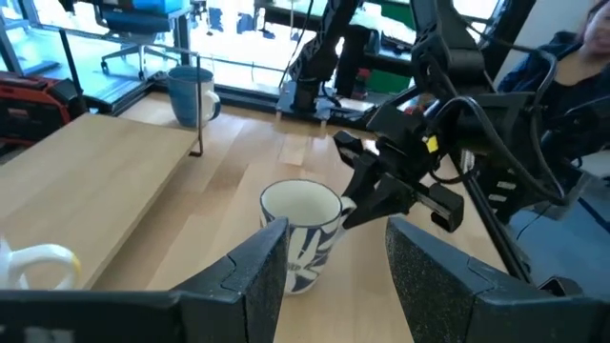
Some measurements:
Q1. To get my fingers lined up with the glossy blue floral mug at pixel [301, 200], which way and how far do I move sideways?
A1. 18 millimetres left

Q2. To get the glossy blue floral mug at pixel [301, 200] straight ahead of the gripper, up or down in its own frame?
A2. down

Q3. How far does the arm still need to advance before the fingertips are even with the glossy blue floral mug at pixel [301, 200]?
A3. around 225 millimetres

